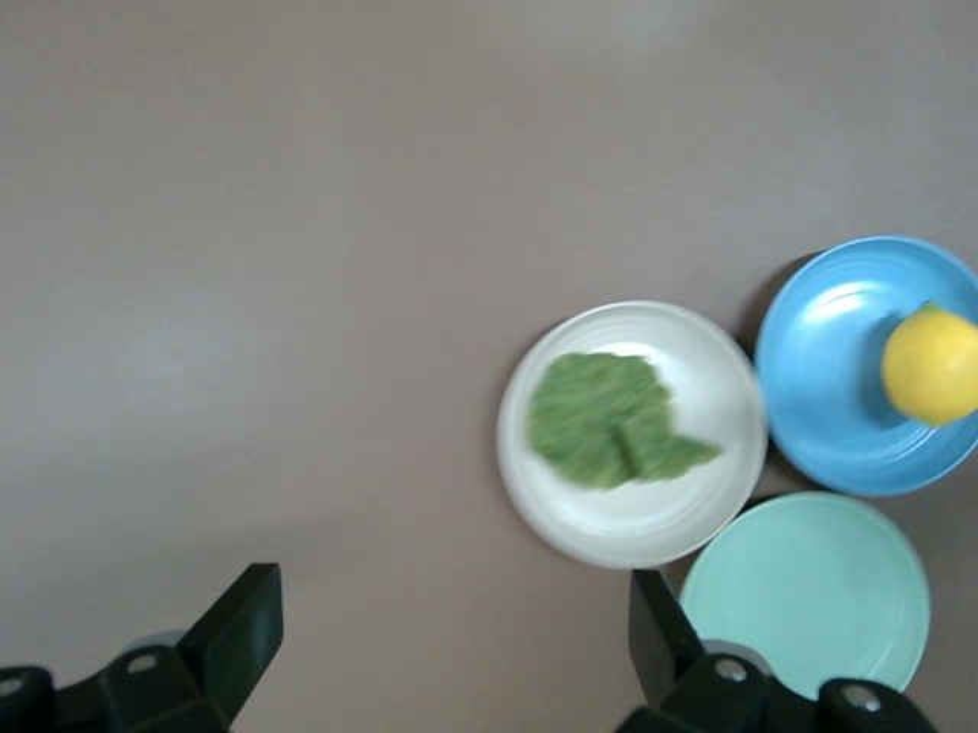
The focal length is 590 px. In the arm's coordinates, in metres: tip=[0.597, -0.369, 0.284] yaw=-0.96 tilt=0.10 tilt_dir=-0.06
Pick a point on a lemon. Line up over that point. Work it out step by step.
Lemon: pixel (932, 350)
Going straight down, the gripper lands at: (457, 452)
Offset right in the image ≈ 0.338 m
Offset up in the image ≈ 0.070 m
Image right, in the arm's axes = (cos(yaw), sin(yaw)) = (cos(-0.96), sin(-0.96)) = (0.574, -0.819)
Image up, in the arm's axes = (-sin(yaw), cos(yaw)) = (0.819, 0.574)
Move = offset right * image right + offset up * image up = 0.338 * (0.574, -0.819) + 0.070 * (0.819, 0.574) = (0.251, -0.237) m
New position = tip + move = (0.597, -0.369) + (0.251, -0.237) = (0.848, -0.606) m
Length of the move = sqrt(0.251^2 + (-0.237)^2) = 0.345 m
Already lined up (within 0.02 m)? 0.345 >= 0.02, so no
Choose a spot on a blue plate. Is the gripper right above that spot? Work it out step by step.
Blue plate: pixel (827, 327)
Going straight down, the gripper lands at: (457, 452)
Offset right in the image ≈ 0.294 m
Offset up in the image ≈ 0.091 m
Image right, in the arm's axes = (cos(yaw), sin(yaw)) = (cos(-0.96), sin(-0.96)) = (0.574, -0.819)
Image up, in the arm's axes = (-sin(yaw), cos(yaw)) = (0.819, 0.574)
Move = offset right * image right + offset up * image up = 0.294 * (0.574, -0.819) + 0.091 * (0.819, 0.574) = (0.243, -0.189) m
New position = tip + move = (0.597, -0.369) + (0.243, -0.189) = (0.840, -0.558) m
Length of the move = sqrt(0.243^2 + (-0.189)^2) = 0.308 m
Lined up (within 0.02 m)? 0.308 >= 0.02, so no
